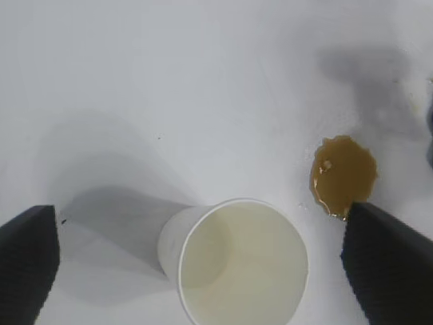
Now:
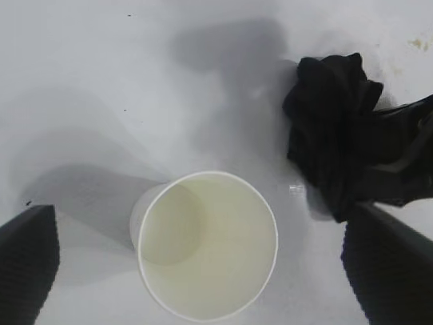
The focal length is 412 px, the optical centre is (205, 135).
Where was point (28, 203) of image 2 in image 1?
[64, 223]
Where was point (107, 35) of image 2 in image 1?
[143, 64]
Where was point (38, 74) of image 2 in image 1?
[79, 99]
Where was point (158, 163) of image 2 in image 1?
[187, 187]
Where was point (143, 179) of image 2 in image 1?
[173, 203]
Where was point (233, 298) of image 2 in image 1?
[265, 323]
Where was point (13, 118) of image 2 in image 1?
[54, 140]
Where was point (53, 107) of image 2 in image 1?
[91, 131]
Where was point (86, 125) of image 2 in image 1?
[121, 148]
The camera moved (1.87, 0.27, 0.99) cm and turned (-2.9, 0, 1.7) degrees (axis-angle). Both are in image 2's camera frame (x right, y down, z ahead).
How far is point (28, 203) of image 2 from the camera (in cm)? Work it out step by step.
Same point in image 1: (64, 223)
Lens distortion: small
Corrected for the turn = (64, 223) rotated by (2.9, 0, -1.7) degrees = (68, 205)
Parallax in x = 68 - 28 = 40 px
Pixels from centre = 68 - 205 = -137 px
Depth = (focal length × move right - pixels from centre × move ahead) / parallax = (412 × 1.87 - (-137) × 0.99) / 40 = (770.44 - (-135.63)) / 40 = 906.07 / 40 = 22.7 cm
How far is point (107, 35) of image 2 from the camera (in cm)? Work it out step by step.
Same point in image 1: (143, 64)
Lens distortion: small
Corrected for the turn = (143, 64) rotated by (2.9, 0, -1.7) degrees = (140, 44)
Parallax in x = 140 - 107 = 33 px
Pixels from centre = 140 - 205 = -65 px
Depth = (focal length × move right - pixels from centre × move ahead) / parallax = (412 × 1.87 - (-65) × 0.99) / 33 = (770.44 - (-64.35)) / 33 = 834.79 / 33 = 25.3 cm
